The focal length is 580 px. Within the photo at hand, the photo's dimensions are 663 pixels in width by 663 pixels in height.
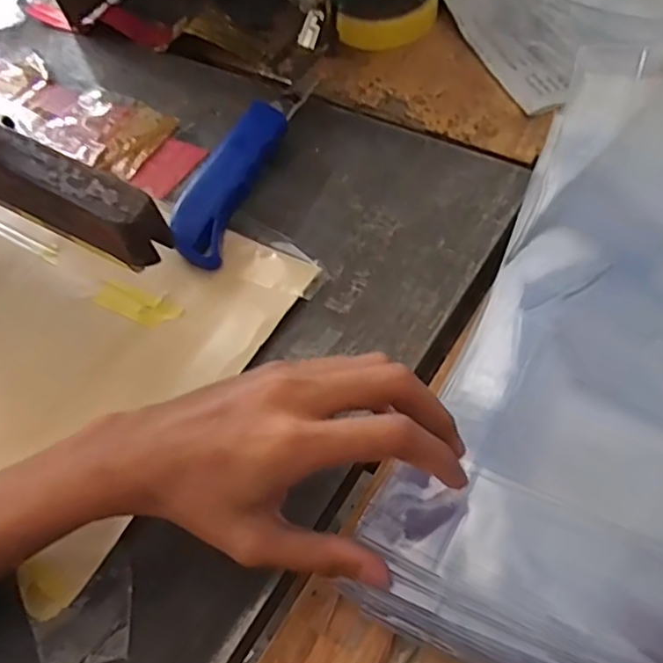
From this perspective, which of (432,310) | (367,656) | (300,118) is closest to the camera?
(367,656)

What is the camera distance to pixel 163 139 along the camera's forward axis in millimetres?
451

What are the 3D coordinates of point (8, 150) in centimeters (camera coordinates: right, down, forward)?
(-15.6, -8.6, 30.6)

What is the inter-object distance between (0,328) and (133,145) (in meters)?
0.166

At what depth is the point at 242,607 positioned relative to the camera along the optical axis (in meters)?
0.252

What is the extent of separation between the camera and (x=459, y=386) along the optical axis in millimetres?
306

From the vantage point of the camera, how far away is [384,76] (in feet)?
1.527

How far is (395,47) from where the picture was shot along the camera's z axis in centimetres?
48.4

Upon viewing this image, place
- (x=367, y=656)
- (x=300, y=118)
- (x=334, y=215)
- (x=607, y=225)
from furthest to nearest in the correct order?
1. (x=300, y=118)
2. (x=334, y=215)
3. (x=607, y=225)
4. (x=367, y=656)

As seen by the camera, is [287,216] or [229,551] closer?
[229,551]

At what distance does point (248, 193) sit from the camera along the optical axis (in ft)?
1.295

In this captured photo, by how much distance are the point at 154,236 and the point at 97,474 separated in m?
0.114

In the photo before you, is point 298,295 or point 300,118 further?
point 300,118

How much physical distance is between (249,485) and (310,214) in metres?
0.224

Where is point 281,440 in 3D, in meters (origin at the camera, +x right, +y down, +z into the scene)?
(-0.017, 0.040, 0.206)

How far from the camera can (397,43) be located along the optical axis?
482mm

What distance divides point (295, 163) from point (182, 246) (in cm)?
10.7

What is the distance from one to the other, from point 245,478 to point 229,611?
8.4 cm

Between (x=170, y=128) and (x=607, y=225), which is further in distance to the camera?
(x=170, y=128)

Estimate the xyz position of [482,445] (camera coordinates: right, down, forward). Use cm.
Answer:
(8.0, 6.1, 29.9)

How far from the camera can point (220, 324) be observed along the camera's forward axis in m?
0.347

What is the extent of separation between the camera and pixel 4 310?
372mm

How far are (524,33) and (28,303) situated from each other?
405 millimetres
